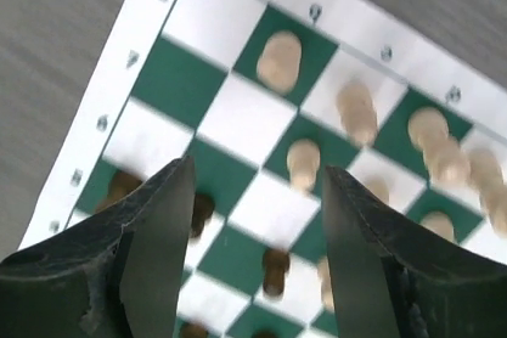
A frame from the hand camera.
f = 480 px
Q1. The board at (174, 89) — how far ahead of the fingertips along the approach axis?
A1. 2.9 in

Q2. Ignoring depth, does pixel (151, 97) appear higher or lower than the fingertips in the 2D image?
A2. higher

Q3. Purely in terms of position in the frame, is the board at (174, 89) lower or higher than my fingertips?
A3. higher

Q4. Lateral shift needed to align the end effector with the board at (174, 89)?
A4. left by 1.6 in

